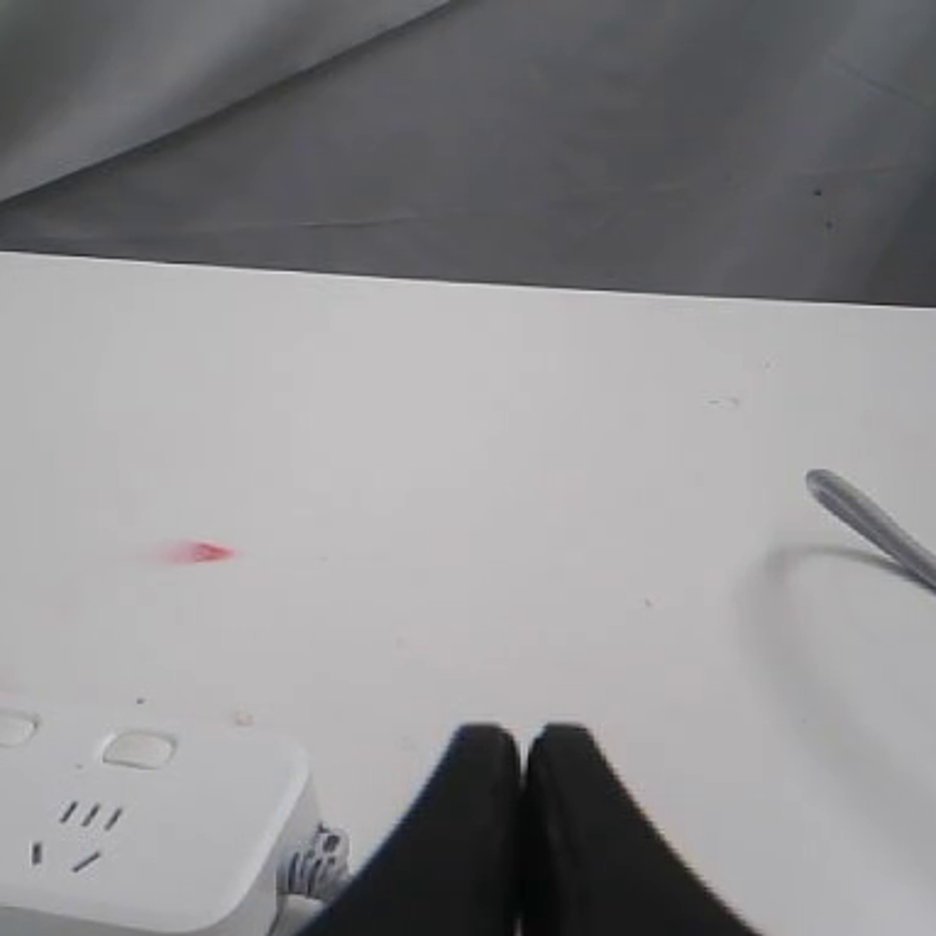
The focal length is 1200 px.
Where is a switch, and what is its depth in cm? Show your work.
Location: (147, 751)
Endpoints: (109, 746), (172, 754)
Size in the image = sqrt((172 - 109)^2 + (754 - 746)^2) = 64 px
Actual size: about 1.8 cm
Distance = focal length * actual size / size in the image = 1200 * 1.8 / 64 = 33.8 cm
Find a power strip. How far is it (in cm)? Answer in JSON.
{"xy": [54, 837], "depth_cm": 31.1}
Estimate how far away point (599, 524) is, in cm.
49.1
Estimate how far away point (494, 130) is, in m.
1.183
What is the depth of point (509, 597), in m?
0.449
